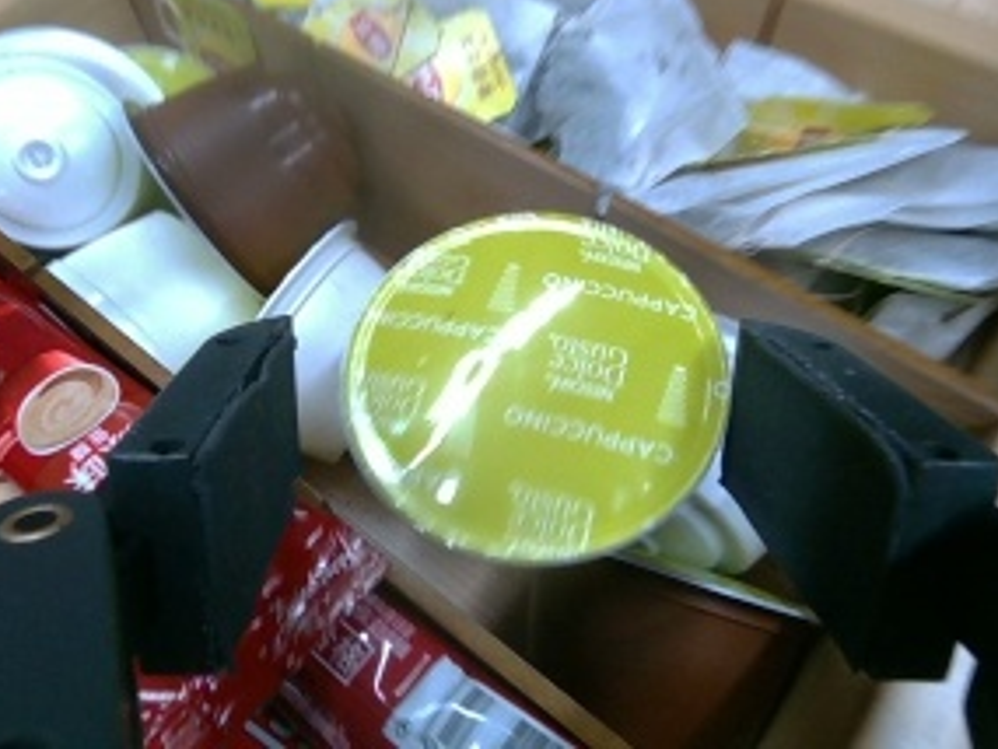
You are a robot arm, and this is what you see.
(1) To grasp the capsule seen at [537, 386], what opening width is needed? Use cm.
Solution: 5.1 centimeters
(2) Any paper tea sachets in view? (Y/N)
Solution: Y
